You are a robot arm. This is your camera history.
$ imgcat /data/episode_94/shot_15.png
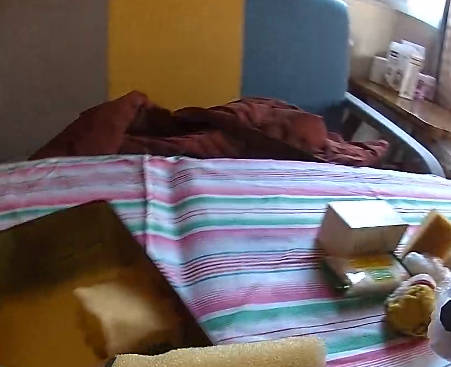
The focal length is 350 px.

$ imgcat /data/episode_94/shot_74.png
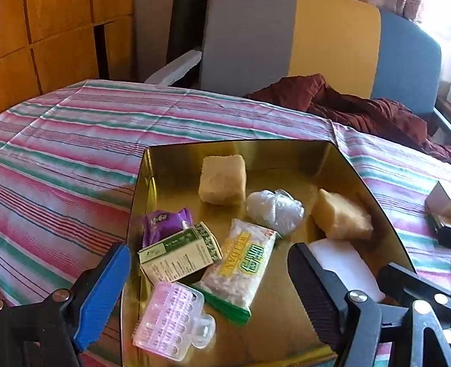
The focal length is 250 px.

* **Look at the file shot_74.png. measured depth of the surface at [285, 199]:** 28 cm
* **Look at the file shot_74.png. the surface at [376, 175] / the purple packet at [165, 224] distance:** 37 cm
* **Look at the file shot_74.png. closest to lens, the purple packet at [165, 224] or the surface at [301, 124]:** the purple packet at [165, 224]
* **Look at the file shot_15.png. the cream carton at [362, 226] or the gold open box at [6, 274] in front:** the gold open box
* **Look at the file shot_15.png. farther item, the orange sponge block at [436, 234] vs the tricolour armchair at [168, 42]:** the tricolour armchair
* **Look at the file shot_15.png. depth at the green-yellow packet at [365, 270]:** 33 cm
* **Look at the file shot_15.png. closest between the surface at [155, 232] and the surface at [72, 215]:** the surface at [72, 215]
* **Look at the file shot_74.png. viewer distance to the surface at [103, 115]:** 48 cm
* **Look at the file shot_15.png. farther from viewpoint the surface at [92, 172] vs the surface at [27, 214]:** the surface at [92, 172]
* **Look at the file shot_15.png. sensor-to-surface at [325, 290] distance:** 32 cm
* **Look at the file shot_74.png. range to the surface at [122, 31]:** 105 cm
